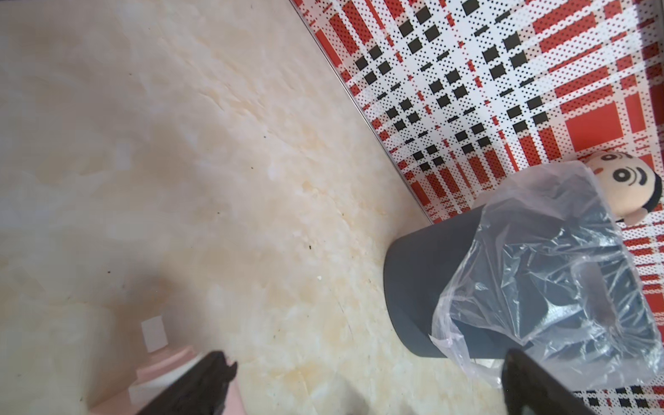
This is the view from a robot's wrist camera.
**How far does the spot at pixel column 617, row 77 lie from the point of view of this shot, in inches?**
15.6 in

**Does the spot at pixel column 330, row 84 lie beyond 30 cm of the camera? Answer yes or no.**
Yes

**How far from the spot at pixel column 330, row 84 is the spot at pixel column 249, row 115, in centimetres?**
20.8 cm

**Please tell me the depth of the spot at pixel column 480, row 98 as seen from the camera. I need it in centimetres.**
50.1 cm

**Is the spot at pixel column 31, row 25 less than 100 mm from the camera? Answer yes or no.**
No

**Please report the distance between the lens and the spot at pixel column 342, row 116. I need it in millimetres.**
496 mm

